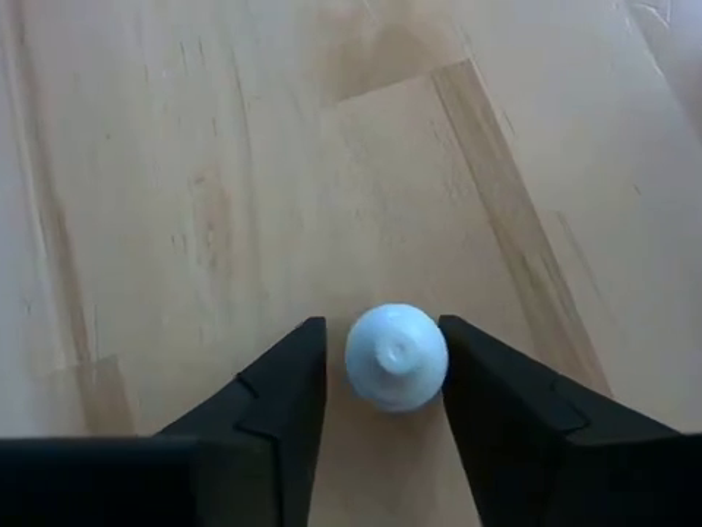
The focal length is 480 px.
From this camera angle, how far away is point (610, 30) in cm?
12.5

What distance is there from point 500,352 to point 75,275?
0.346 feet

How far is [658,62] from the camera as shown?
122 millimetres

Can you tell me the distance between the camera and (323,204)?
12.1cm

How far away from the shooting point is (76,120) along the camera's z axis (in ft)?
0.433

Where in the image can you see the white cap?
(397,356)

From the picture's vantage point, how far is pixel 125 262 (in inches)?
4.78

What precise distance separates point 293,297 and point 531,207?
0.062 meters

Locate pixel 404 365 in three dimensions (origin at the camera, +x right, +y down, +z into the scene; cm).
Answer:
(0.9, 1.7, 8.2)

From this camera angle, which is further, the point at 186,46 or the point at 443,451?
the point at 186,46

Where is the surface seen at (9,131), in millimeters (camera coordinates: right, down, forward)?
(-97, -38, 133)

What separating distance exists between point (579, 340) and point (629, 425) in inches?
2.00

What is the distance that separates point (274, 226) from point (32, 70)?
3.50 inches

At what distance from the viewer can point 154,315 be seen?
118 millimetres

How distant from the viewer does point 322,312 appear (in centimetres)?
11.5

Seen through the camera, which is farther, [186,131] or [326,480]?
[186,131]

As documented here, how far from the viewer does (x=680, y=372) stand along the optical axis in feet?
0.345
